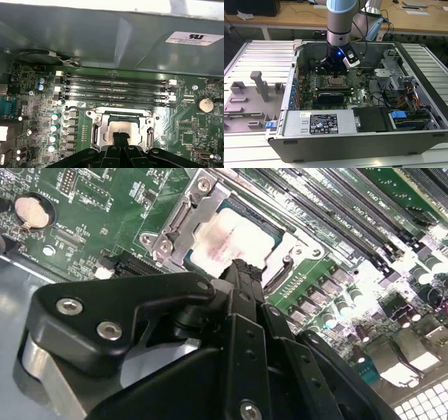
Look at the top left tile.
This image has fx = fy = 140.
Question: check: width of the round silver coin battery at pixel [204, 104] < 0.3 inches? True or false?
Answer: False.

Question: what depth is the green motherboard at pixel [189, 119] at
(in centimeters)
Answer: That's 19.3 centimeters.

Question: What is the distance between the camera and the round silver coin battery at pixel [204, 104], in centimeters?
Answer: Its depth is about 18.9 centimeters.

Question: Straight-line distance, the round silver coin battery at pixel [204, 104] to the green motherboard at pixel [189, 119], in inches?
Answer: ~1.2 inches

